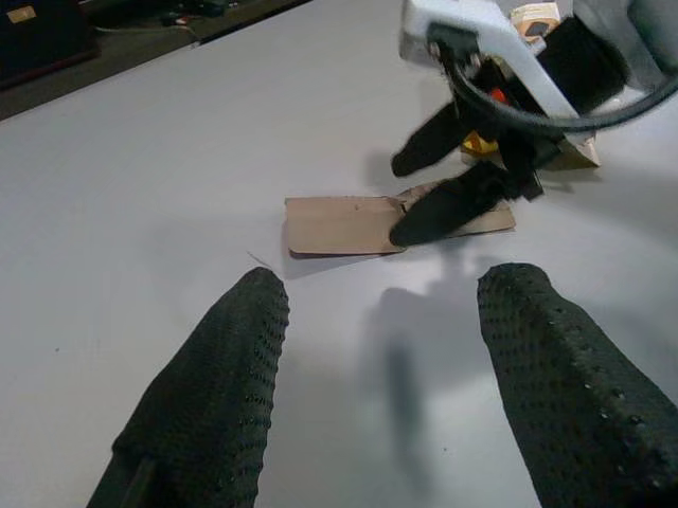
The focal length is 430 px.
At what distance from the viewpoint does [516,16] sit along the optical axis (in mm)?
414

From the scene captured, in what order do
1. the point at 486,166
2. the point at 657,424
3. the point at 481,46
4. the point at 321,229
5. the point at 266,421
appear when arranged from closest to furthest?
the point at 657,424
the point at 266,421
the point at 481,46
the point at 486,166
the point at 321,229

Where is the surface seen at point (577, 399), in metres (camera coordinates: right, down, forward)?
(0.034, 0.022, 0.063)

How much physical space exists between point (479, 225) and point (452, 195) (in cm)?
5.3

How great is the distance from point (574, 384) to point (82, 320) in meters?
0.294

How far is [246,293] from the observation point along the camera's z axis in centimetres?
8.4

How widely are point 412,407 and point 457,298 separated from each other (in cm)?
7.4

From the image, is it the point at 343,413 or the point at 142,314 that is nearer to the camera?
the point at 343,413

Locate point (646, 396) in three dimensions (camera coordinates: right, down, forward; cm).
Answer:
(4.2, 2.0, 6.0)

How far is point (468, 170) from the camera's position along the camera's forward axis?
0.259m

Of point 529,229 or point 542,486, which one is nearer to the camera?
point 542,486

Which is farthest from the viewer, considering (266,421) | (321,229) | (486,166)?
(321,229)

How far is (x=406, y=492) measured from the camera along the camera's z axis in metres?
0.186

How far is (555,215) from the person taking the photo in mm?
303

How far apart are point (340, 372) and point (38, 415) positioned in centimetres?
16.4

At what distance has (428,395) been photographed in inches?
8.52

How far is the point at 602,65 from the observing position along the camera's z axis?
20.2cm

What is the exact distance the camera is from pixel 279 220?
1.076 ft

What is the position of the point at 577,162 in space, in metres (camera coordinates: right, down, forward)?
(0.184, -0.071, 0.340)

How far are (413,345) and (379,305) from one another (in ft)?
0.110

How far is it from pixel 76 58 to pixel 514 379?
1.098 meters

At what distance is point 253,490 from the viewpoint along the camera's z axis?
73 mm

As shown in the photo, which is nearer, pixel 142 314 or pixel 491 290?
pixel 491 290
